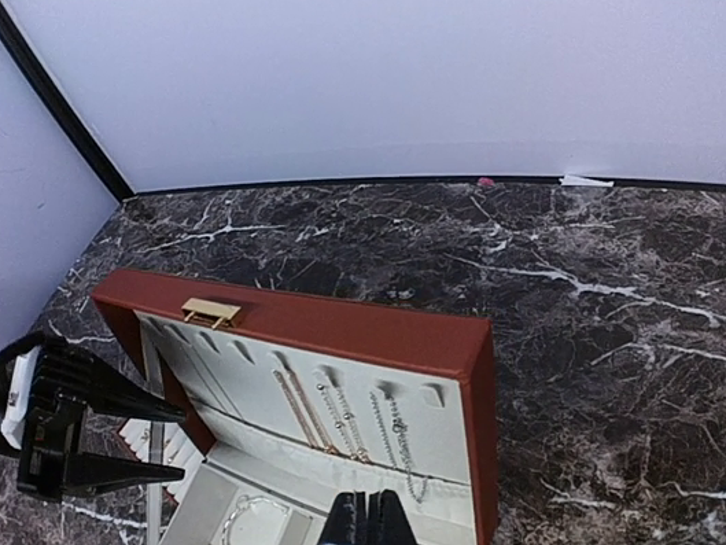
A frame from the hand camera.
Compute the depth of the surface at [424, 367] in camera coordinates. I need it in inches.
6.1 inches
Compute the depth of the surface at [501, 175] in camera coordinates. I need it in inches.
21.9 inches
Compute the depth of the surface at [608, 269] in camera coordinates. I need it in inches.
15.9 inches
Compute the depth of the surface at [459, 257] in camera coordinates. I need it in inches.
18.7 inches
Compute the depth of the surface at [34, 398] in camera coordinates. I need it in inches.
6.7 inches
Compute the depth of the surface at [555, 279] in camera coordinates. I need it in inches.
16.4 inches
